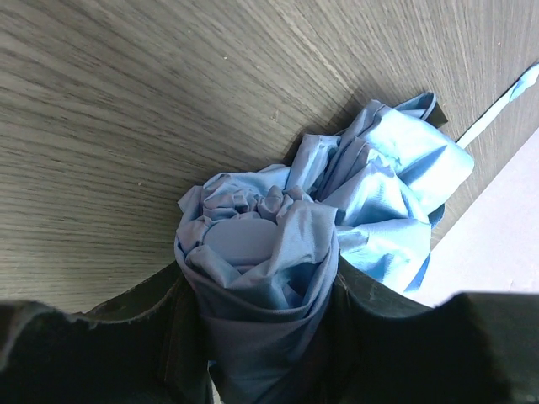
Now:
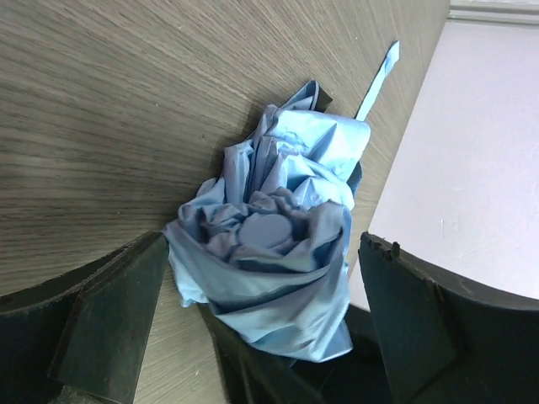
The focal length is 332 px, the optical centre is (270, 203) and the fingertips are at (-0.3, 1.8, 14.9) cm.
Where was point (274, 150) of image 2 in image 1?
[364, 157]
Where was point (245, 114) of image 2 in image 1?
[335, 103]
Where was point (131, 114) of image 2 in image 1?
[187, 61]
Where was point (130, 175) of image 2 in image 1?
[166, 141]
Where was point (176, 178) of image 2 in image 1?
[225, 159]
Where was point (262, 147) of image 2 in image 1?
[351, 149]
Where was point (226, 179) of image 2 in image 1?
[291, 170]
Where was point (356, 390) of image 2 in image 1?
out of view
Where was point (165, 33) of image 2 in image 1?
out of view
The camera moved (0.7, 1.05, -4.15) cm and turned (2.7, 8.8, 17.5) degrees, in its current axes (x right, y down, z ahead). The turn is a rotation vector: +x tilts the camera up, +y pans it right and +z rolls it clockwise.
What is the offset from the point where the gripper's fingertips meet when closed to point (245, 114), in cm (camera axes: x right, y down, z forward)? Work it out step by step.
Match in image 1: (335, 103)
Lens distortion: small
With the camera's turn undone = (335, 103) rotated by (-2.7, -8.8, -17.5) degrees = (254, 114)
Parallax in x = 254 - 245 = 9 px, too small to triangulate
Estimated depth ≈ 19.7 cm
Right of the camera = (x - centre x) · depth / focal length = (245 - 270) · 19.7 / 332 = -1.5 cm
Down from the camera = (y - centre y) · depth / focal length = (114 - 203) · 19.7 / 332 = -5.3 cm
Offset = (right, down, depth) - fingertips = (-1.5, -5.3, 19.7) - (-0.3, 1.8, 14.9) = (-1.2, -7.1, 4.8) cm
Between the fingers? no
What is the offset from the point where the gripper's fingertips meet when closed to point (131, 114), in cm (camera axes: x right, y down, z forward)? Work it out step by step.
Match in image 1: (187, 61)
Lens distortion: small
With the camera's turn undone = (187, 61) rotated by (-2.7, -8.8, -17.5) degrees = (94, 111)
Parallax in x = 94 - 131 = -37 px
Pixels from centre = 94 - 270 = -176 px
Depth = (focal length · move right - pixels from centre · move ahead) / parallax = (332 · 0.7 - (-176) · (-4.15)) / (-37) = (232.4 - 730.4) / (-37) = -498 / (-37) = 13.5 cm
Right of the camera = (x - centre x) · depth / focal length = (131 - 270) · 13.5 / 332 = -5.7 cm
Down from the camera = (y - centre y) · depth / focal length = (114 - 203) · 13.5 / 332 = -3.6 cm
Offset = (right, down, depth) - fingertips = (-5.7, -3.6, 13.5) - (-0.3, 1.8, 14.9) = (-5.4, -5.4, -1.4) cm
Between the fingers? no
